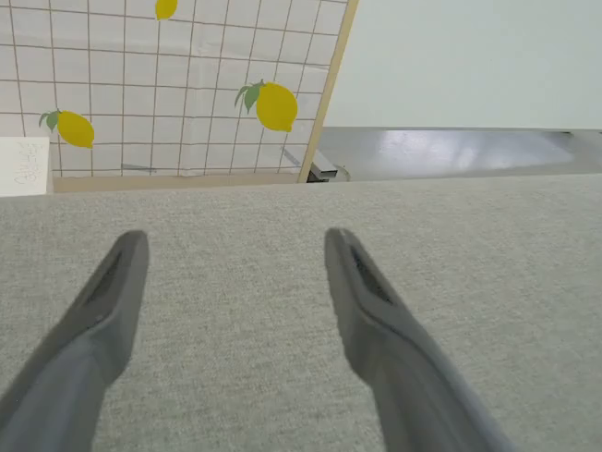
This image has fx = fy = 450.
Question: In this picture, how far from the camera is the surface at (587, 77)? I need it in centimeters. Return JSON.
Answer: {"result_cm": 137}

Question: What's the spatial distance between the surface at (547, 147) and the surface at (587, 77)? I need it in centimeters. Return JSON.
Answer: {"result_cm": 22}

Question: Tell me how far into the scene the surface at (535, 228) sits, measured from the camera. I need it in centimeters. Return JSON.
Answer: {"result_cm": 31}

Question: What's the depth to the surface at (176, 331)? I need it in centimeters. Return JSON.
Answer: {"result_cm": 17}

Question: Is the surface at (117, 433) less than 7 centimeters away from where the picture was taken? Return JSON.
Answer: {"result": false}

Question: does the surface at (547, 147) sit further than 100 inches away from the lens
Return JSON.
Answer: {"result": false}

